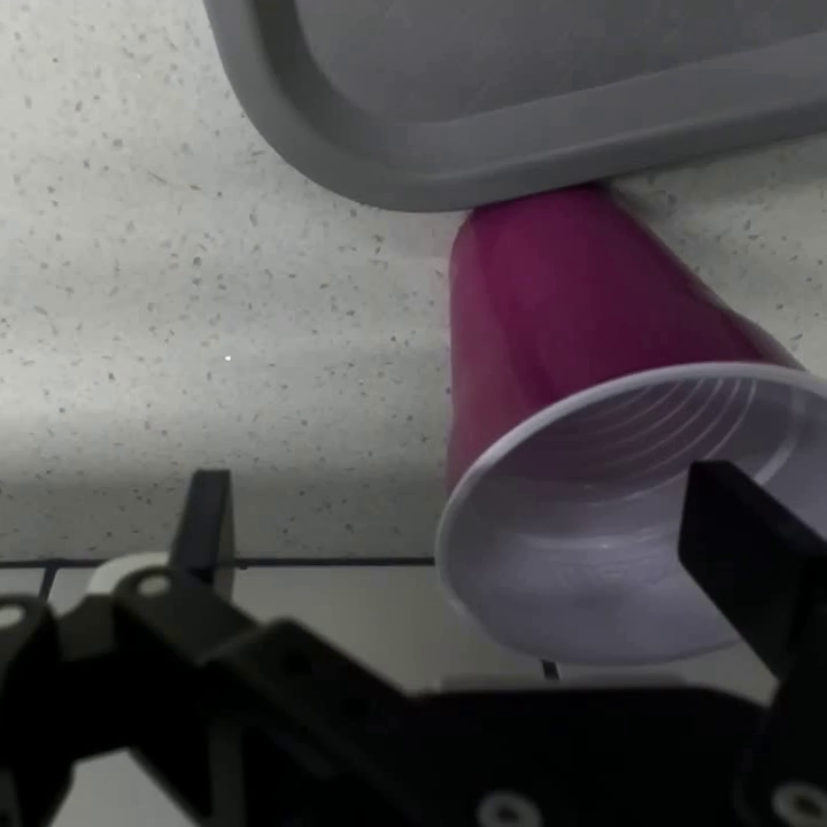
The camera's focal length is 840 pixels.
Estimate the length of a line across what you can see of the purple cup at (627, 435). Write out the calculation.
True size ≈ 8.7 cm
Edge pixels: (477, 619), (730, 310)
Size in pixels = √((730 − 477)² + (619 − 310)²) = 399 px
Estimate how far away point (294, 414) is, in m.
0.310
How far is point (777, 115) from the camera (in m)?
0.221
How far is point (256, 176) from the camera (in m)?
0.251
